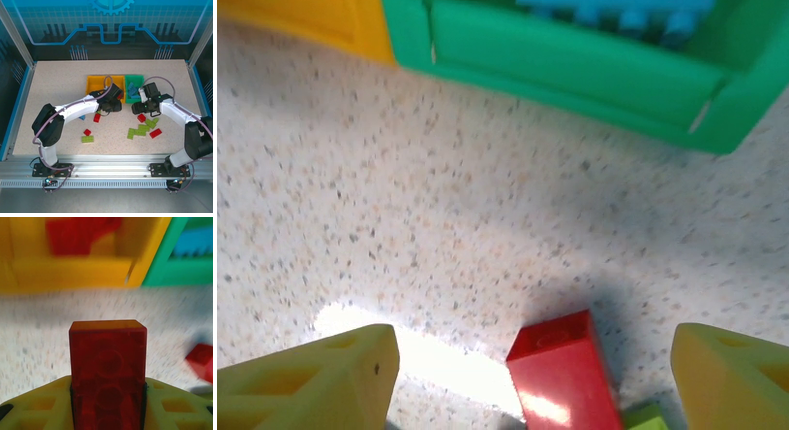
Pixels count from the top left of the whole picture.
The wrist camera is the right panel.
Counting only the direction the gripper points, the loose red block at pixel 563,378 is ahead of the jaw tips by 2 cm.
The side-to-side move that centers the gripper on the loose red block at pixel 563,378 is 1 cm to the right.
